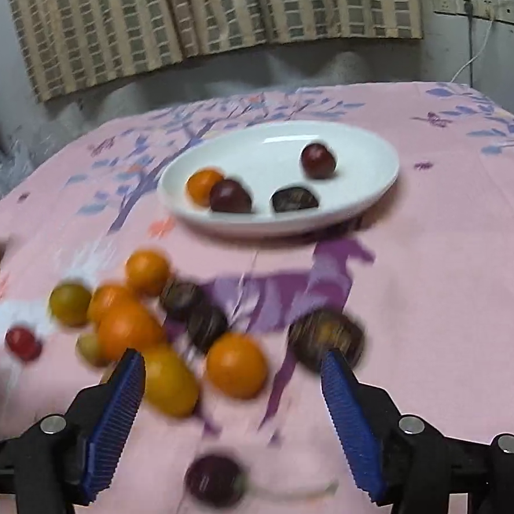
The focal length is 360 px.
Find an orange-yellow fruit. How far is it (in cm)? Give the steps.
Pixel: (237, 365)
Opposite edges: (211, 346), (264, 384)
Size in pixels = sqrt((264 - 211)^2 + (384 - 346)^2) = 65 px
Physical size ≈ 3.6 cm
Distance from the camera = focal length * physical size / size in pixels = 360 * 3.6 / 65 = 19.9 cm
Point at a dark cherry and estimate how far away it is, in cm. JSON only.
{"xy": [317, 158], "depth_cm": 35.5}
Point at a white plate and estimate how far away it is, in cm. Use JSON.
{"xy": [259, 156], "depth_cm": 44.5}
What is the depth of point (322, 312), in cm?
20.2
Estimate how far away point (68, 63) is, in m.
1.058
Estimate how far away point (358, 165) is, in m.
0.375
